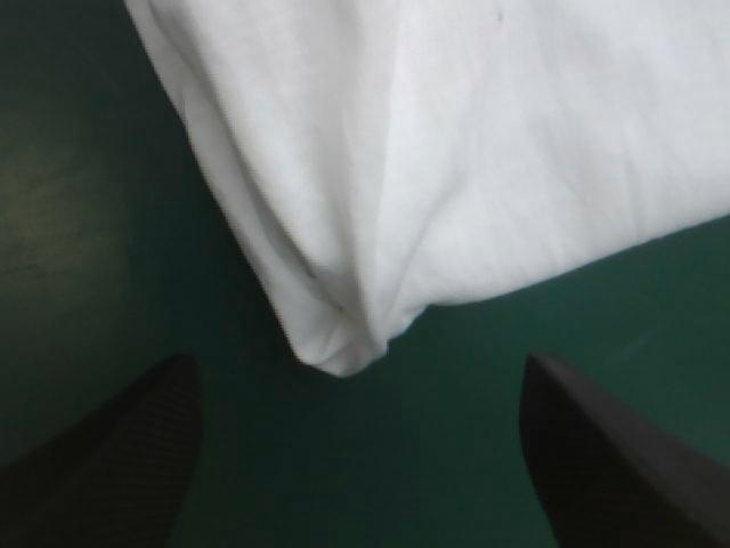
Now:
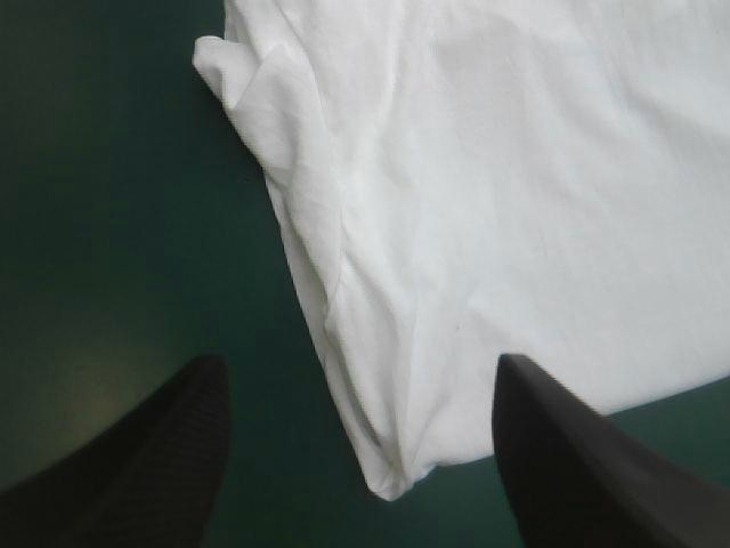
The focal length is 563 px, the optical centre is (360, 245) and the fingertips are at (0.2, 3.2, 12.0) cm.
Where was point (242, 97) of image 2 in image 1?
out of view
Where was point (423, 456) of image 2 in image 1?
[408, 294]
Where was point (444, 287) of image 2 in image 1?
out of view
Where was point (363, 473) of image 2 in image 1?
[283, 324]
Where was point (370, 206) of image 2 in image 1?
out of view
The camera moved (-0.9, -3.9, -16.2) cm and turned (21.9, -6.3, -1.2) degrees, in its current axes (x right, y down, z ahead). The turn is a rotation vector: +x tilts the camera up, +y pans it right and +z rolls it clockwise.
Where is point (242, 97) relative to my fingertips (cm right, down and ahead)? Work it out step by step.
Same point in image 1: out of view, so can't triangulate
Estimated depth ≈ 29.8 cm
Right of the camera = (x − centre x) × depth ÷ focal length = (242 − 360) × 29.8 ÷ 563 = -6.2 cm
Down from the camera = (y − centre y) × depth ÷ focal length = (97 − 245) × 29.8 ÷ 563 = -7.8 cm
Offset = (right, down, depth) − fingertips = (-6.2, -7.8, 29.8) − (0.2, 3.2, 12.0) = (-6.4, -11.0, 17.8) cm
Between the fingers? no
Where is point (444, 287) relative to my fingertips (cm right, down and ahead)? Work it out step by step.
Same point in image 1: out of view, so can't triangulate
Estimated depth ≈ 29.9 cm
Right of the camera = (x − centre x) × depth ÷ focal length = (444 − 360) × 29.9 ÷ 563 = 4.5 cm
Down from the camera = (y − centre y) × depth ÷ focal length = (287 − 245) × 29.9 ÷ 563 = 2.2 cm
Offset = (right, down, depth) − fingertips = (4.5, 2.2, 29.9) − (0.2, 3.2, 12.0) = (4.3, -1.0, 17.9) cm
Between the fingers? no
